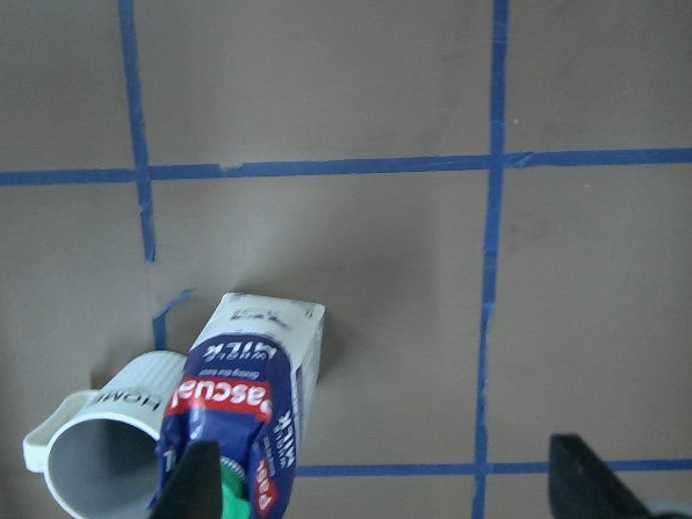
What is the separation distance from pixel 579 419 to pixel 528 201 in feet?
0.576

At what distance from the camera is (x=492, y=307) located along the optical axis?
15.52 inches

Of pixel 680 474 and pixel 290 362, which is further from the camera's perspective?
pixel 680 474

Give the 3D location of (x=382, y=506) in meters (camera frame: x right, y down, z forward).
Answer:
(0.029, 0.200, 0.438)

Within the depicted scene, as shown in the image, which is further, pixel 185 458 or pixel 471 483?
pixel 471 483

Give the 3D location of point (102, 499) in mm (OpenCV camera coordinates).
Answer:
(-157, 156, 348)

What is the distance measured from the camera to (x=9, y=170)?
376 mm

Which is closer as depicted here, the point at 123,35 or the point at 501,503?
the point at 123,35

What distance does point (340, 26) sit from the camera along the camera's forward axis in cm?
34.9

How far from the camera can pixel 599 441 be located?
1.376 ft

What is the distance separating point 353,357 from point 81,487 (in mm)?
199

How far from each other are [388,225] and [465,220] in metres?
0.054

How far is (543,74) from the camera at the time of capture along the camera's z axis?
354 millimetres

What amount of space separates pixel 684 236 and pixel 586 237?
6.8cm

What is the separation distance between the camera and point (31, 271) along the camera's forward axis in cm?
39.4

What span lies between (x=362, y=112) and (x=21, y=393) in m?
0.339

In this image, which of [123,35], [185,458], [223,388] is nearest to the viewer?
[185,458]

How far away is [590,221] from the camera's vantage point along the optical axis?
1.237ft

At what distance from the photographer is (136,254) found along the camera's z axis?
1.278 feet

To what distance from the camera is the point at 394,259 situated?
1.268 feet

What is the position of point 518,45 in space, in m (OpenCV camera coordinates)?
(0.112, -0.139, 0.350)

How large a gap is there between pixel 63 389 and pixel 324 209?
0.249 metres

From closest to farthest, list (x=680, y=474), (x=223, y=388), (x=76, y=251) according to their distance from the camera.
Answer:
(x=223, y=388)
(x=76, y=251)
(x=680, y=474)
